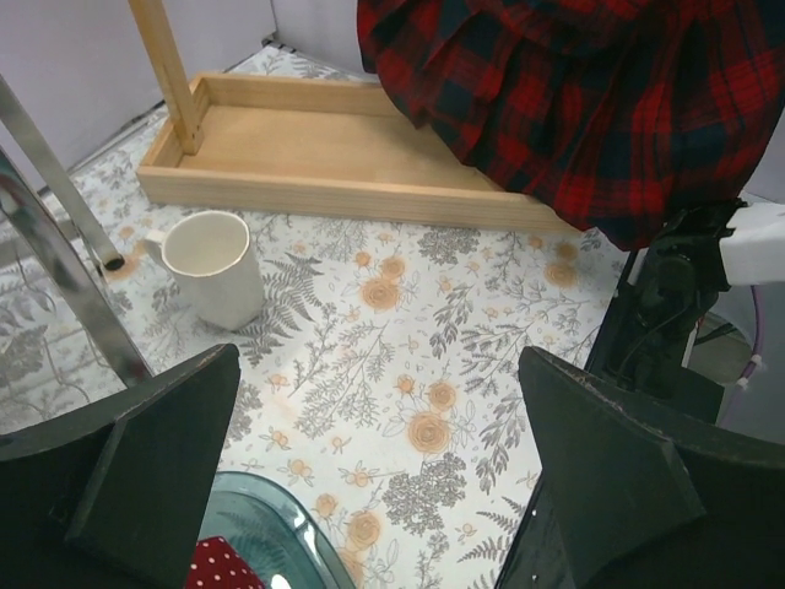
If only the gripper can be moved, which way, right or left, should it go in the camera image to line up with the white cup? Left
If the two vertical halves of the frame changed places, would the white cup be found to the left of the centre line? No
